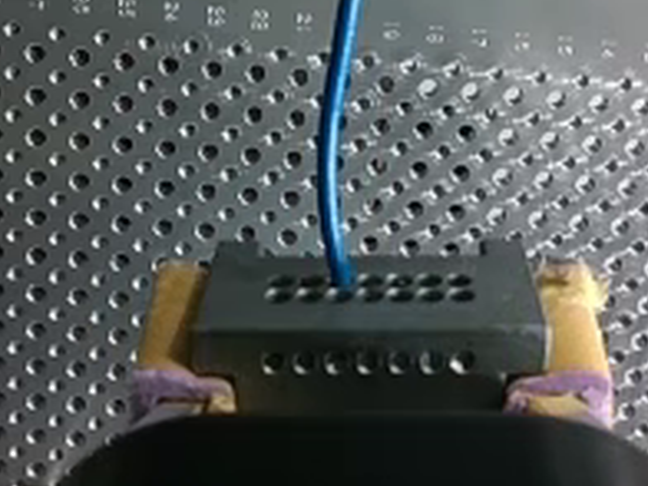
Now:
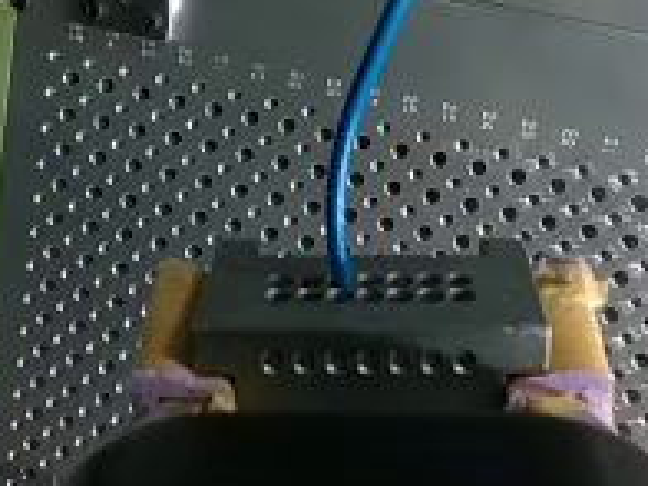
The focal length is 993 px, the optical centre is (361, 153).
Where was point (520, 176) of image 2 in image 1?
[218, 68]
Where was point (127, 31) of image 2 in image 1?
out of view
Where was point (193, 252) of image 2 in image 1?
out of view
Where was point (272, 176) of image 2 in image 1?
out of view
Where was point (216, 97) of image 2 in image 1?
out of view
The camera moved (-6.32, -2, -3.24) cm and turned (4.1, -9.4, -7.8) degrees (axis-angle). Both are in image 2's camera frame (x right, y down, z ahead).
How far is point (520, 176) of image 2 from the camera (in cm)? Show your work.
In image 1: (218, 68)
Lens distortion: small
With the camera's turn undone = (218, 68) rotated by (-4.1, 9.4, 7.8) degrees = (390, 132)
Parallax in x = 390 - 520 = -130 px
Pixels from centre = 390 - 361 = 29 px
Depth = (focal length * move right - pixels from centre * move ahead) / parallax = (993 * (-6.32) - 29 * (-3.24)) / (-130) = (-6275.76 - (-93.96)) / (-130) = -6181.8 / (-130) = 47.6 cm
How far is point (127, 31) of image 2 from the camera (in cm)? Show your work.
In image 1: out of view, so can't triangulate
Depth by eye ≈ 48.5 cm
